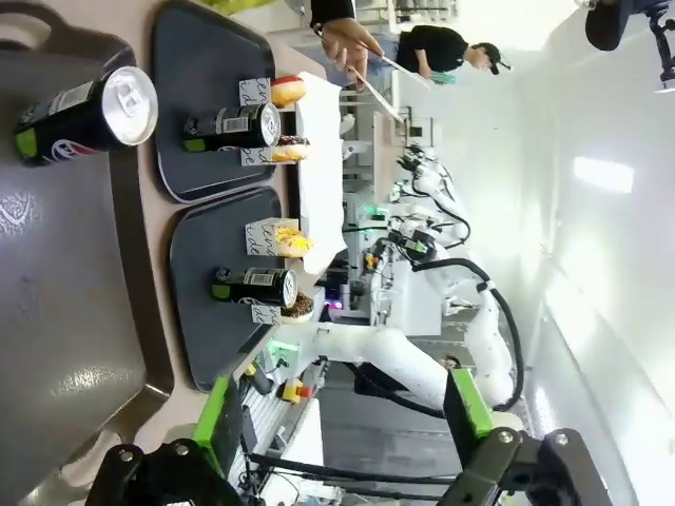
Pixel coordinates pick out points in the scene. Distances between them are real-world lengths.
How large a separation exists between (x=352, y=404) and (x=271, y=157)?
4827 millimetres

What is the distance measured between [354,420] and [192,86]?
501.5cm

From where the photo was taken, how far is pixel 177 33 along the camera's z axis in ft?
1.222

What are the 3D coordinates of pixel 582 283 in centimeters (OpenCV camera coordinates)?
(188.0, 8.6, 260.6)

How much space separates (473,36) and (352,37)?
3662mm

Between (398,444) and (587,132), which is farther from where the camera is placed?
(398,444)

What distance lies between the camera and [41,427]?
230 mm

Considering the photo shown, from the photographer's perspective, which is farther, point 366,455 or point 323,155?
point 366,455

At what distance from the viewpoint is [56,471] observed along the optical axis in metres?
0.235

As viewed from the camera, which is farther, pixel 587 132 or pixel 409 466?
pixel 409 466

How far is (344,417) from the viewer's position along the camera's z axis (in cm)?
491.9

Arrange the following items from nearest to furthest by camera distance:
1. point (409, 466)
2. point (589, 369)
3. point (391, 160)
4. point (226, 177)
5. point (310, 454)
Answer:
point (226, 177) → point (310, 454) → point (589, 369) → point (391, 160) → point (409, 466)

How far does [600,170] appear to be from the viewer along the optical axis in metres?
2.320

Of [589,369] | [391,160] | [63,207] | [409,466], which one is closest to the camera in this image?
[63,207]

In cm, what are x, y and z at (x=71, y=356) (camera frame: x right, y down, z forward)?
(-24.4, 7.6, 27.3)

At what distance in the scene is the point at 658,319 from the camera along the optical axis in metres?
1.561

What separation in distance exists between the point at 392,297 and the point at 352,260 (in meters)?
0.409

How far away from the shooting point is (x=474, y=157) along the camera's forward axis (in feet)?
15.016

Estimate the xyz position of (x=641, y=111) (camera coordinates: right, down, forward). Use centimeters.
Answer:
(182.4, -98.8, 167.4)

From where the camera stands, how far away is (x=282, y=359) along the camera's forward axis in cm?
108.5

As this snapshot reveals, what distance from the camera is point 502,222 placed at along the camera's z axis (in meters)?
4.691

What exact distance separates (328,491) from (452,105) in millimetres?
4458

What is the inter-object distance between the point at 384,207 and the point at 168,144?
270.9cm
